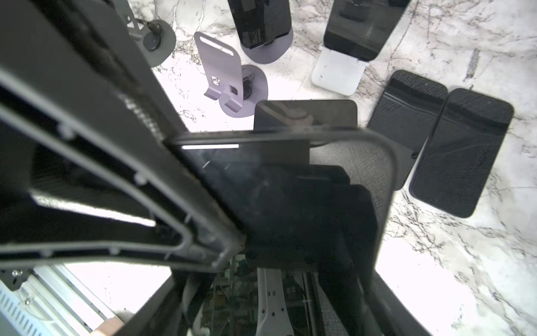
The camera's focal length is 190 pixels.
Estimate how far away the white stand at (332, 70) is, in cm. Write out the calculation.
Real span ~ 6.8 cm
Edge pixels: (315, 64), (360, 81)
Span in the image = sqrt((360 - 315)**2 + (81 - 64)**2) = 48 px
Depth = focal length * real span / span in the image = 190 * 6.8 / 48 = 26.9 cm
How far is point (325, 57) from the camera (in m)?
0.28
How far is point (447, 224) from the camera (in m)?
0.24
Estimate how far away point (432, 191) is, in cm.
23.7
